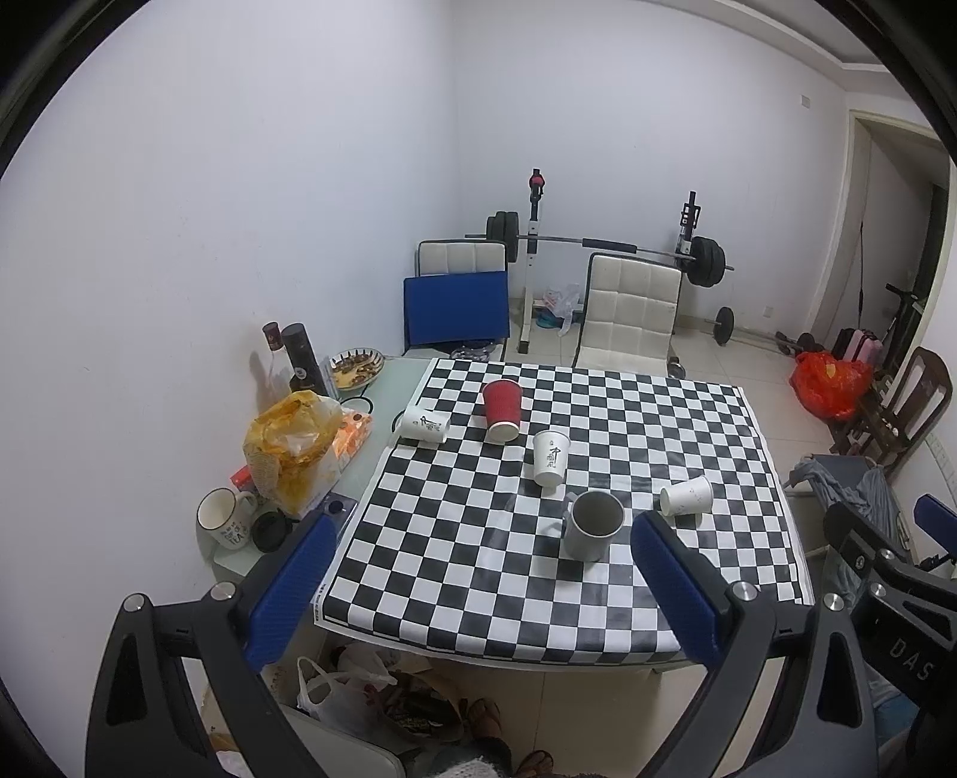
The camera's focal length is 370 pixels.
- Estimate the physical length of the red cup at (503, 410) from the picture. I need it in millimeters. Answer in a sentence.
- I'd say 139 mm.
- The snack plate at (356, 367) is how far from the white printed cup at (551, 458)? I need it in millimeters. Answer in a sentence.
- I'd say 604 mm.
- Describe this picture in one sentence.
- A gripper's dark jaws with blue pads reach toward a table with a black and white checkered cover holding several cups, with white chairs and a barbell on a rack behind it.
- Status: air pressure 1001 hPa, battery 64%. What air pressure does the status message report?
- The reported air pressure is 1001 hPa.
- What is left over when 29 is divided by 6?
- A remainder of 5
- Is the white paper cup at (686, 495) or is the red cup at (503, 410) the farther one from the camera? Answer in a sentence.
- The red cup is the farther one.
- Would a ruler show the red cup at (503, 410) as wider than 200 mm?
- no
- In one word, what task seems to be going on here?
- Grasping
